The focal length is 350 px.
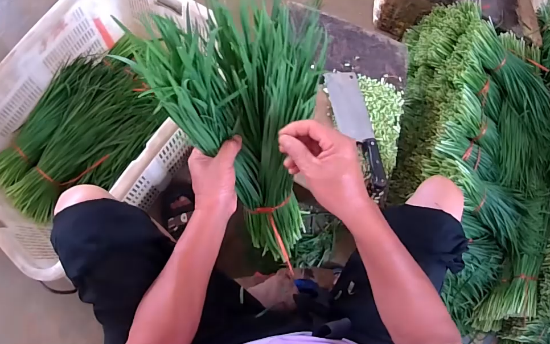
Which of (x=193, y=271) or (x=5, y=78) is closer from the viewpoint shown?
(x=193, y=271)

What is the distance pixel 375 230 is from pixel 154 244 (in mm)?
307

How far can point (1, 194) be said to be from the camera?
26.20 inches

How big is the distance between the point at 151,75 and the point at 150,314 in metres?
0.321

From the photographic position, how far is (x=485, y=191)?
793 mm

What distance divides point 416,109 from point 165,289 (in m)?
0.898

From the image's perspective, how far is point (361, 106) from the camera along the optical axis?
774 millimetres

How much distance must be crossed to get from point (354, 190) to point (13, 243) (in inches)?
26.14

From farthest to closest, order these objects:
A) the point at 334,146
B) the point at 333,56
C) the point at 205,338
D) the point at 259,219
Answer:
the point at 333,56 → the point at 259,219 → the point at 205,338 → the point at 334,146

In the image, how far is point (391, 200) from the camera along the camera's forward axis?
953mm

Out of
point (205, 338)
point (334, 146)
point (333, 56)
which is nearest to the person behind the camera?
point (334, 146)

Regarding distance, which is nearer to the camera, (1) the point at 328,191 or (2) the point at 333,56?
(1) the point at 328,191

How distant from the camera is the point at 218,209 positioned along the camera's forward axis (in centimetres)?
48.8

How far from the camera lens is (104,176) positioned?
792mm

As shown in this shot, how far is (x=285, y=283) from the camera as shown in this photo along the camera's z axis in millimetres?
650

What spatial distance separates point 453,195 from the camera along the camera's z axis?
0.589m

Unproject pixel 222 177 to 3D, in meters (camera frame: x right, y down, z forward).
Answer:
(-0.074, 0.009, 0.493)

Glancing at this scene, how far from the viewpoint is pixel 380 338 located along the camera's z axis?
0.521 meters

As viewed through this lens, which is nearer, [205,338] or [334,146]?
[334,146]

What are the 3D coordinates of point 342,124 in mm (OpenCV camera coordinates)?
(146, -100, 741)

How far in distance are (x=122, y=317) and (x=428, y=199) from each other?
0.544m

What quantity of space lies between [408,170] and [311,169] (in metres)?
0.611

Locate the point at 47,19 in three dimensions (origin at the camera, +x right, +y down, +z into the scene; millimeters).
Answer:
(-545, -353, 649)
